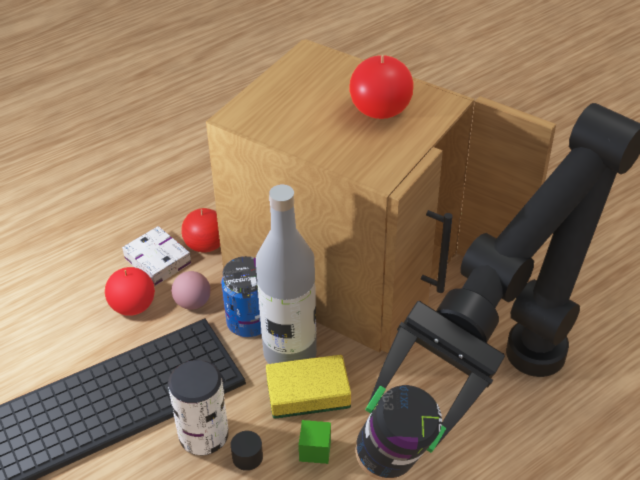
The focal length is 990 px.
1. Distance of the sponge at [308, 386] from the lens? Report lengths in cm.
About 132 cm
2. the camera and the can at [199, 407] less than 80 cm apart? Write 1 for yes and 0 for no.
0
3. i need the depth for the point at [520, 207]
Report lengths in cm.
About 140 cm
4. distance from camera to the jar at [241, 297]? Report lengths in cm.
About 136 cm
